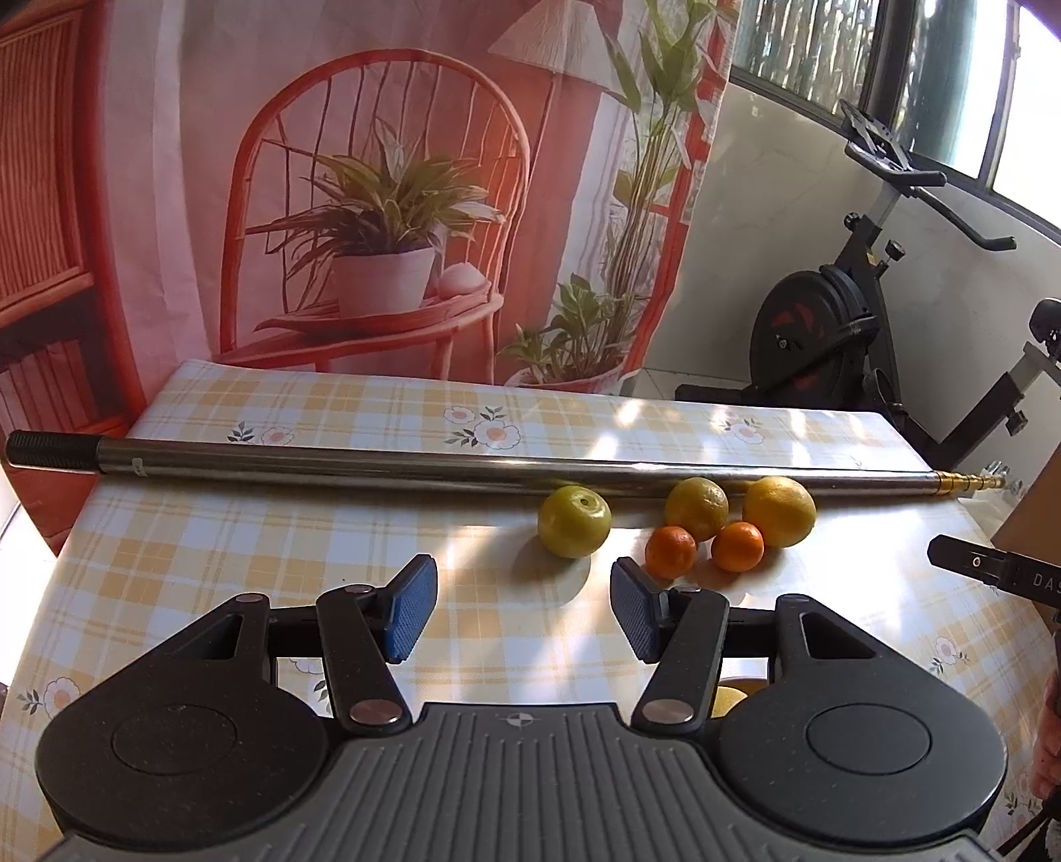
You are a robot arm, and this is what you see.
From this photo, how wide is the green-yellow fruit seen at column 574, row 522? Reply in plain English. Roughly 0.046 meters.
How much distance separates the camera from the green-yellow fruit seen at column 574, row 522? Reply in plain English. Looks like 0.296 meters.
